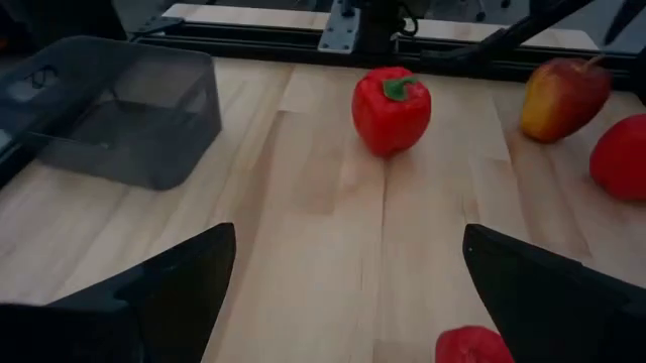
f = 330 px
**how far left or right do the fingers have to go to be in line with the red apple at x=568, y=84
In cm, please. Format: JSON Positive means right.**
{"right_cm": 23.7}

**Along the gripper's pointing direction, would the red apple at x=568, y=84 lie beyond a 10cm advance? Format: JSON**
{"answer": true}

**pointing line of jaws within 3.6cm of the red bell pepper at x=391, y=100
Format: JSON**
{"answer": false}

**What's the forward offset of the red bell pepper at x=391, y=100 from the fingertips along the tool axis? In cm, please. Format: JSON**
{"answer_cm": 22.3}

**Should the arm shift up or down, in the image from its camera, to be aimed at the red apple at x=568, y=84? Format: JSON**
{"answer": "up"}

